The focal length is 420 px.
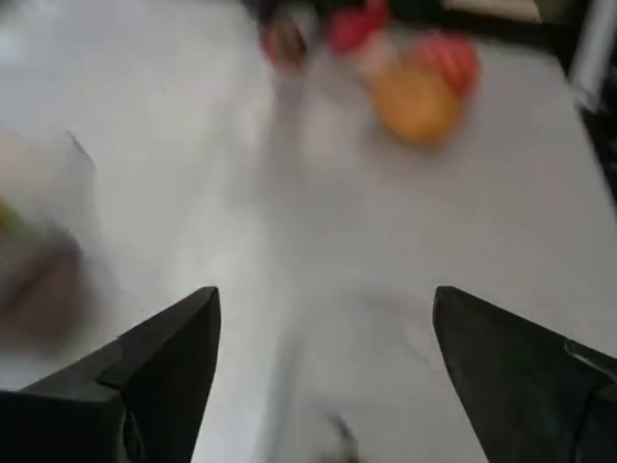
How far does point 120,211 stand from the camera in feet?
1.07

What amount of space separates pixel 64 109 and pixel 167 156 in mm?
123

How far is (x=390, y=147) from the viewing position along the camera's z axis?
0.41 m

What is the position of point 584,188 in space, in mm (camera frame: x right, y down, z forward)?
(267, -42, 413)

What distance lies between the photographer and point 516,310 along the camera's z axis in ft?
1.04

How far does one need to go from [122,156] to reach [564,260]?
390mm

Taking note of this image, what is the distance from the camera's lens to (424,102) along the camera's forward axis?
38.6cm

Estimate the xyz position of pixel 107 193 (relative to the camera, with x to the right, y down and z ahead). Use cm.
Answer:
(-16.7, -3.1, 33.7)

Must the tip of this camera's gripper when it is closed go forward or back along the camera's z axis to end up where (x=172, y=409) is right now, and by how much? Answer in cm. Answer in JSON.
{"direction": "back", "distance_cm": 3.6}

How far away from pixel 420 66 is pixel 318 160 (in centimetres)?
13.4

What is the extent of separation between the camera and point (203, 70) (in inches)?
18.02

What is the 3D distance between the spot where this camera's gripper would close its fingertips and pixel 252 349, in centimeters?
17.9

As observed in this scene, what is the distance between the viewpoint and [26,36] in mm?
459

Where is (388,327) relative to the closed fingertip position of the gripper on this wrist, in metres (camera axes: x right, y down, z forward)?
(0.051, 0.048, 0.187)

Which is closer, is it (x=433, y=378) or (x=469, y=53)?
(x=433, y=378)

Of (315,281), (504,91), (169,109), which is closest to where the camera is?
(315,281)

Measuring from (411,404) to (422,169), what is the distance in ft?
0.73

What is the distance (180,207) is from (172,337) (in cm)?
27.8

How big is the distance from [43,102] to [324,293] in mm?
335

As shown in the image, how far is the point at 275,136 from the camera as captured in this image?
0.40 metres

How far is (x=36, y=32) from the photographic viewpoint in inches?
18.29

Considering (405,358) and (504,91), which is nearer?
(405,358)

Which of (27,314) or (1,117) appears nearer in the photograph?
(27,314)

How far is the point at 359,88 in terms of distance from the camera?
471 millimetres

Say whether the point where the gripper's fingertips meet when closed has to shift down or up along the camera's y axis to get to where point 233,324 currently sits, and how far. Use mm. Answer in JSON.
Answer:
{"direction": "down", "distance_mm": 44}

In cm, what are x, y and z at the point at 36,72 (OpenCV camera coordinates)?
(-28.6, -16.7, 42.1)

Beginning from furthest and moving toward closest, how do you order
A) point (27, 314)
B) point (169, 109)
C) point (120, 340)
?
point (169, 109)
point (27, 314)
point (120, 340)
